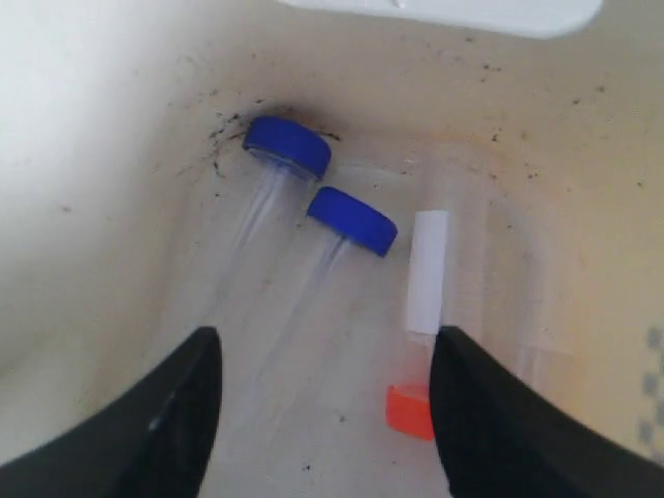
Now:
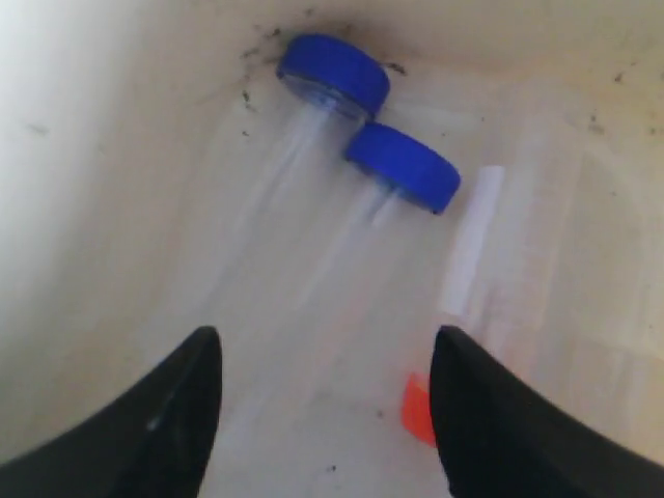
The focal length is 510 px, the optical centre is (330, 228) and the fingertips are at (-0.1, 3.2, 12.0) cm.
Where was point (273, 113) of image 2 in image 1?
[239, 178]
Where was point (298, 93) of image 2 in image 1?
[259, 162]
